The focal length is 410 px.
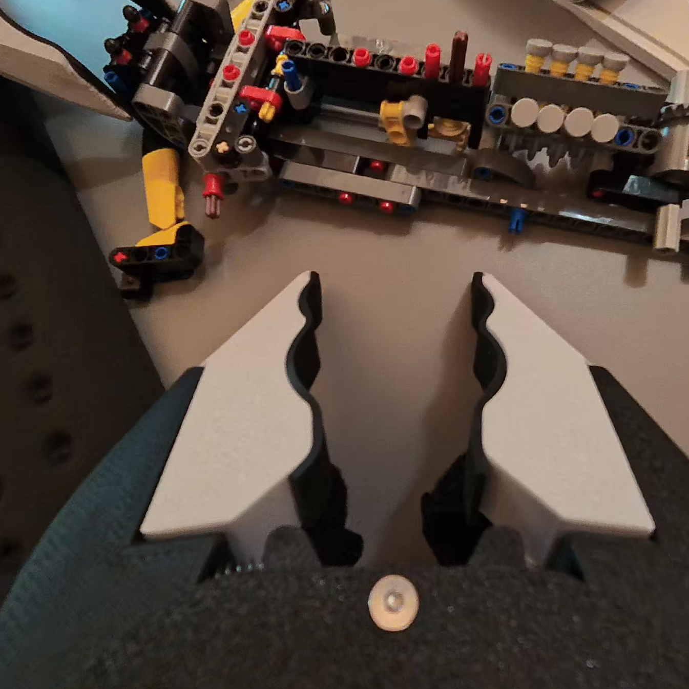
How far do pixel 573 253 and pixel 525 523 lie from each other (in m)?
0.114

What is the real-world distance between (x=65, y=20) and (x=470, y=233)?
23.7 centimetres

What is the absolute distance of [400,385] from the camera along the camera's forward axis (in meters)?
0.146

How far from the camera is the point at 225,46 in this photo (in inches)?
6.64

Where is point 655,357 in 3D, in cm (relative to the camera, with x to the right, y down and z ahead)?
(10.7, 0.4, 12.7)

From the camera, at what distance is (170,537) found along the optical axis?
2.65 inches

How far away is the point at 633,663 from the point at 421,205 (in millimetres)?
147

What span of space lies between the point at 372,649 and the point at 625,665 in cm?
2.7

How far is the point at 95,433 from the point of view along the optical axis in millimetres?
147

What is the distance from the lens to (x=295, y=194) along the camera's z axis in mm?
172

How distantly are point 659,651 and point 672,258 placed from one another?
0.454ft

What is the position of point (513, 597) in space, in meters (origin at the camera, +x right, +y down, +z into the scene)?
(0.021, 0.030, 0.050)

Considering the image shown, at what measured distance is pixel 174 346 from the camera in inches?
6.62

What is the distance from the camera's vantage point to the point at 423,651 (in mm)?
47

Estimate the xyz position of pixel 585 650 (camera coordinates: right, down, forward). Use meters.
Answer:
(0.027, 0.034, 0.044)

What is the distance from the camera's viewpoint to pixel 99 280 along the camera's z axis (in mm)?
171

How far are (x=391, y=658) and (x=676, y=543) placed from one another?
4.3cm

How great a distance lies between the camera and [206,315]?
168 mm
